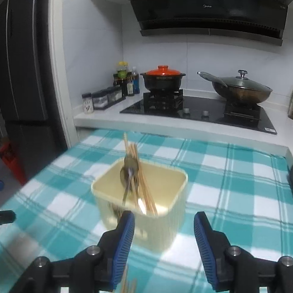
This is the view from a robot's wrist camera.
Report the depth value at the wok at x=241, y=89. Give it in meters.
0.692 metres

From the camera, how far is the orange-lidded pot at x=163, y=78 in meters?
0.895 metres

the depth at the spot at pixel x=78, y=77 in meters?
0.910 metres

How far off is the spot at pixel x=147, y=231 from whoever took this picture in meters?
0.291 metres

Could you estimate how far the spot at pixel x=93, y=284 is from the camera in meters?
0.055 metres

